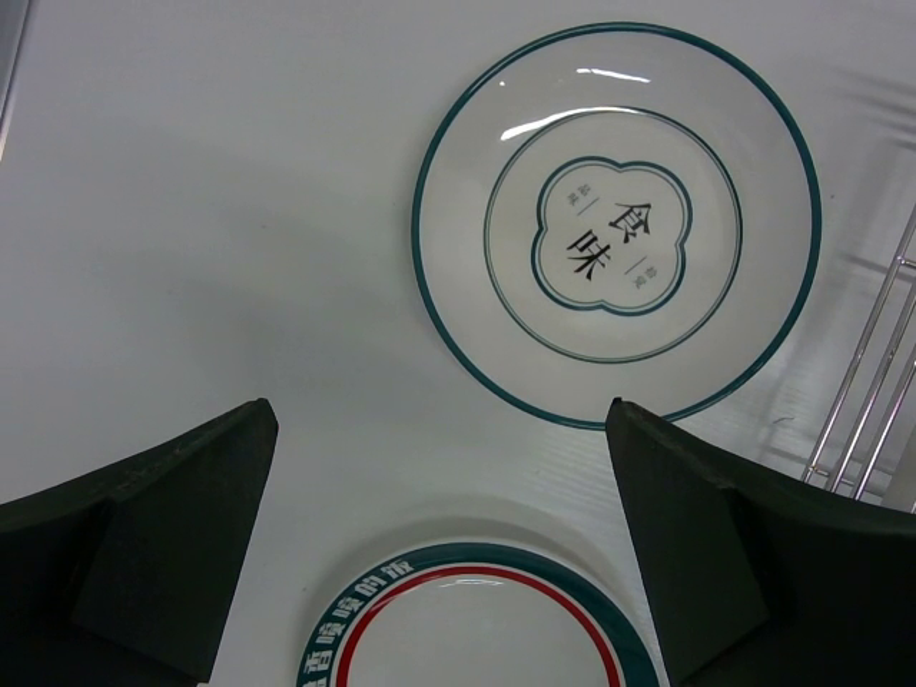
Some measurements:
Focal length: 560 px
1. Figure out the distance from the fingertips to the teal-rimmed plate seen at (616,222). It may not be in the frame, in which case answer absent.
around 18.6 cm
